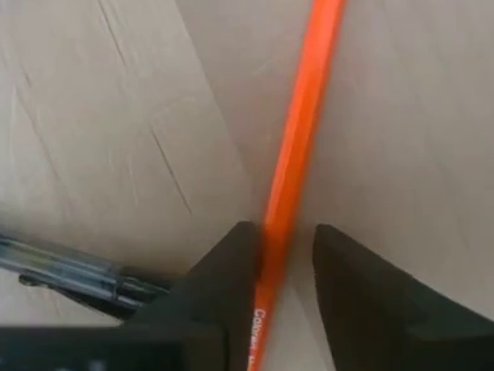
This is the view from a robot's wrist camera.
Operator: Does the direction the gripper faces take it within 2 cm of the orange pencil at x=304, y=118?
Robot: no
